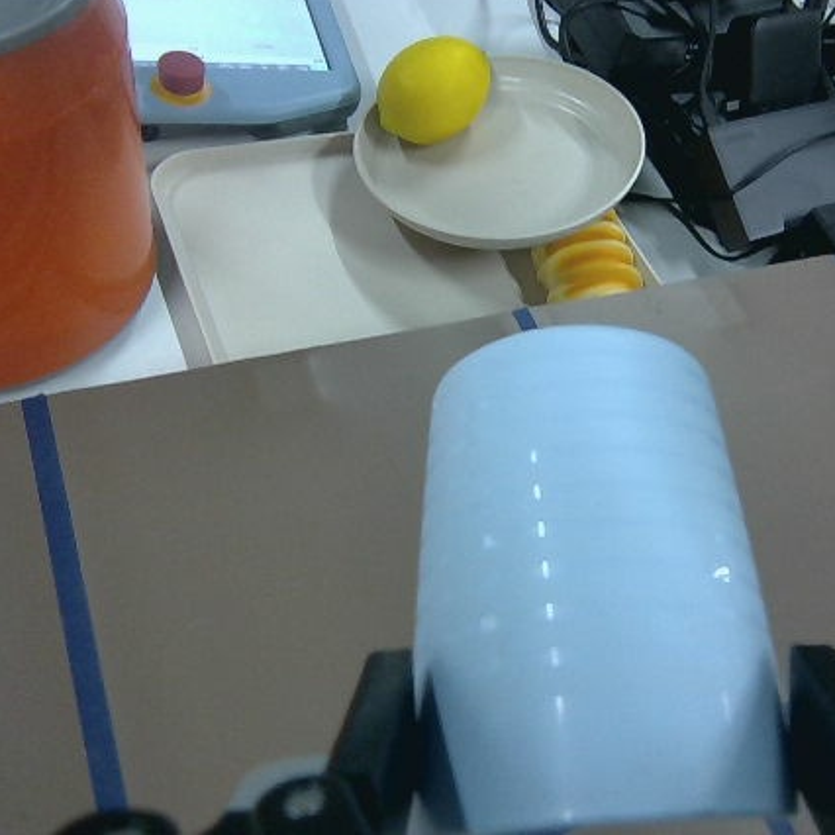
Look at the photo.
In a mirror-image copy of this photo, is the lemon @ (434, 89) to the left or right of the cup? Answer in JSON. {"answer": "right"}
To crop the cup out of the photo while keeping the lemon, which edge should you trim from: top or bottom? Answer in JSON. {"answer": "bottom"}
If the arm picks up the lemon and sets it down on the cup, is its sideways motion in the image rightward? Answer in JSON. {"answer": "yes"}
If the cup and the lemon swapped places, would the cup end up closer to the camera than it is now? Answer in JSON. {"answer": "no"}
